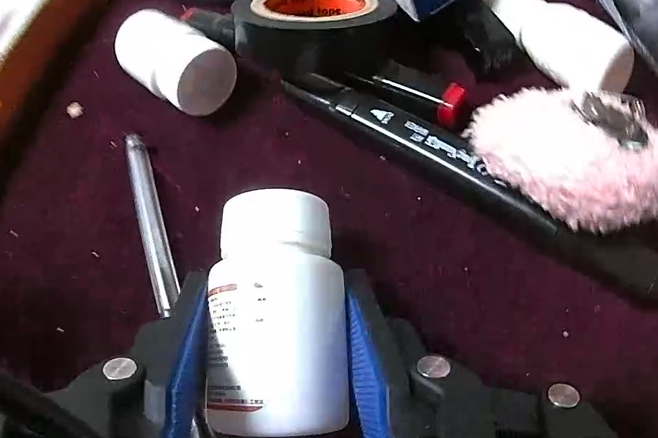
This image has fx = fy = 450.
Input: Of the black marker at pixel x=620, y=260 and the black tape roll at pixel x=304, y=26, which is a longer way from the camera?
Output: Farther: the black tape roll
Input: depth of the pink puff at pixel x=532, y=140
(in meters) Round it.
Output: It's 0.09 m away.
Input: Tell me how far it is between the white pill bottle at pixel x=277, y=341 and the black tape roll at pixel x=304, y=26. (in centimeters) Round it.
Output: Approximately 10 cm.
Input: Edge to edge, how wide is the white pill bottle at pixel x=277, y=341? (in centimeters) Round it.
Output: Roughly 3 cm.
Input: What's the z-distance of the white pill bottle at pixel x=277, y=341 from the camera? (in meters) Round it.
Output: Depth: 0.09 m.
